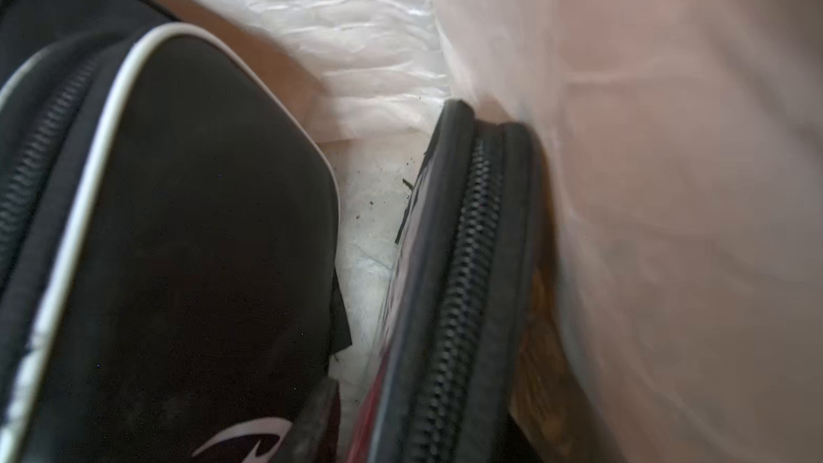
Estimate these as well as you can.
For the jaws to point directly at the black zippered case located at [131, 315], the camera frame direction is up.
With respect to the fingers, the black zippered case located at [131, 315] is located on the left.
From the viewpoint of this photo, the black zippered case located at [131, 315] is 8.6 centimetres away.
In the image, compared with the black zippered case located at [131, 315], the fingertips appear lower.
